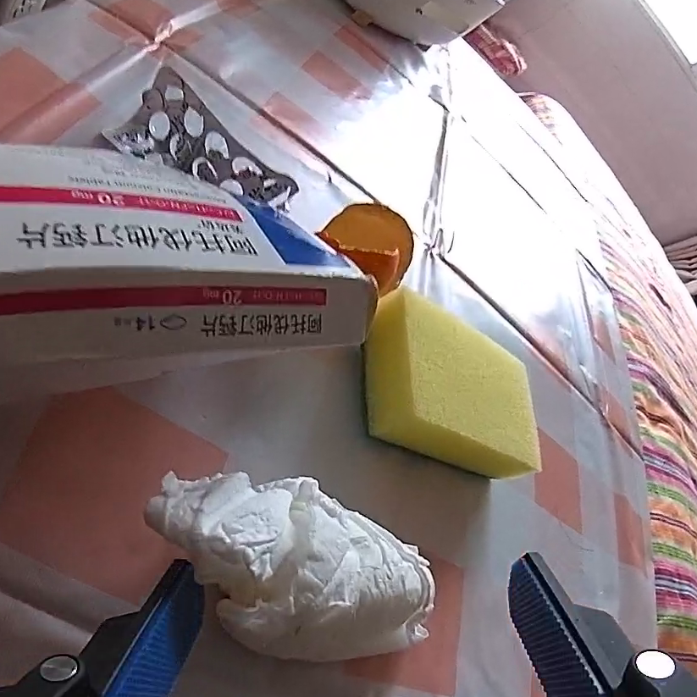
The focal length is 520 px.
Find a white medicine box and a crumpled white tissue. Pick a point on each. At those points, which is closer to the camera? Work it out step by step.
White medicine box: at (61, 276), depth: about 8.4 cm
Crumpled white tissue: at (302, 568), depth: about 11.9 cm
Compare the depths: 8.4 < 11.9
Closer to the camera: white medicine box
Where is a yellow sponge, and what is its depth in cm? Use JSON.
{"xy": [446, 386], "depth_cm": 19.5}
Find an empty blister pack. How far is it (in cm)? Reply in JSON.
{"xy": [196, 141], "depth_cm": 17.0}
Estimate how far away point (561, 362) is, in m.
0.365
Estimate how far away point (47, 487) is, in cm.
11.6
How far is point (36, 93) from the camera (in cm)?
14.6
